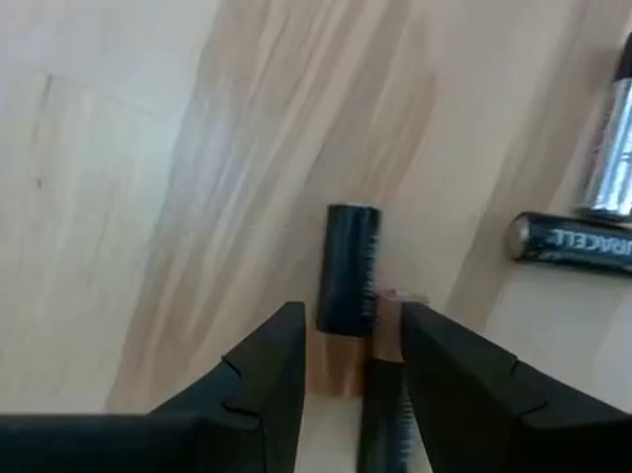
How far is the black-and-copper battery at <614, 251> from where the picture was taken, in mm? Use a full sentence. The scene depth at the black-and-copper battery at <614, 251> is 116 millimeters.
Give me the depth of point <338, 170>. Report lengths in mm. Use a full sentence. The camera is separated from point <338, 170> by 127 millimeters.
I want the one farther from the camera, point <554, 426> or point <472, 217>. Use a full sentence. Between point <554, 426> and point <472, 217>, the greater distance from the camera belongs to point <472, 217>.
Please report the distance between the lens and point <323, 402>. Report lengths in mm. Use a full sentence. The image puts point <323, 402> at a depth of 126 millimeters.
Which one is more distant from the lens: point <123, 173> or point <186, 416>? Use a full sentence. When point <123, 173> and point <186, 416> are compared by camera distance, the farther is point <123, 173>.
how far is the black-and-copper battery at <614, 251> from point <323, 402> in real life
Report lengths in mm. Use a full sentence. Measured in 3D, the distance from point <323, 402> to the black-and-copper battery at <614, 251> is 84 millimeters.
What distance separates point <186, 416> from point <621, 217>, in mm? Use a full sentence. The distance of point <186, 416> from point <621, 217> is about 119 millimeters.
